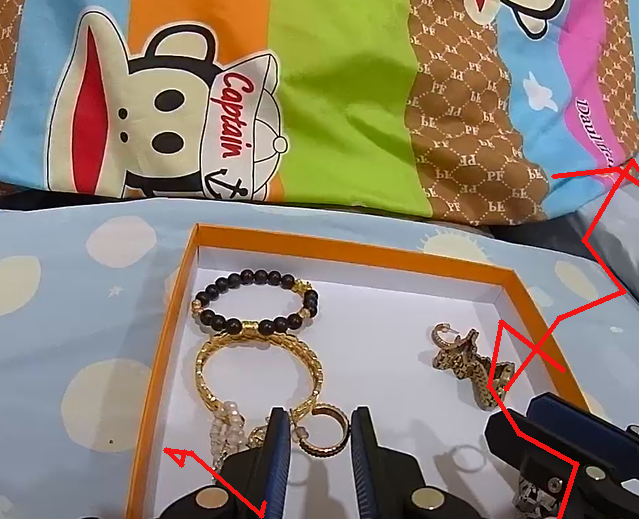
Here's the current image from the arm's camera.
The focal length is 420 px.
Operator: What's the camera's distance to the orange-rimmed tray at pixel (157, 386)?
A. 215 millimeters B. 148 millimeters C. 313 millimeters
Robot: B.
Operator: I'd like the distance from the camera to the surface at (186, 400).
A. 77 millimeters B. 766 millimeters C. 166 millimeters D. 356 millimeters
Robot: C.
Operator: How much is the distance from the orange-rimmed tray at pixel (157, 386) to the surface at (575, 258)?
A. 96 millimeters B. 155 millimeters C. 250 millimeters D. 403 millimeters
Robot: D.
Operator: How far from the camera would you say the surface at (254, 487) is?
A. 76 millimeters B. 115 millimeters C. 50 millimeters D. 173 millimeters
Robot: A.
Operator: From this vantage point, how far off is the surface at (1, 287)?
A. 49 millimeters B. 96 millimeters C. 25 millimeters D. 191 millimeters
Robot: D.
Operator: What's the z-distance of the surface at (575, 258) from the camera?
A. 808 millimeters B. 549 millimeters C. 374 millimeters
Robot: C.
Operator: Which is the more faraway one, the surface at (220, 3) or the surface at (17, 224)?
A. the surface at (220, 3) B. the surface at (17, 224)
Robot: A.
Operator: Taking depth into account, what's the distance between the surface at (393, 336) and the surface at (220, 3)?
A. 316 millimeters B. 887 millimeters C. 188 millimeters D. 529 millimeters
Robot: A.
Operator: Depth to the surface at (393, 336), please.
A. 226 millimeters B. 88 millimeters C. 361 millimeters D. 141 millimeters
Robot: A.
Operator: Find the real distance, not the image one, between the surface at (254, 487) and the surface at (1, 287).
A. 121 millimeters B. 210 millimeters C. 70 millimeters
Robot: B.
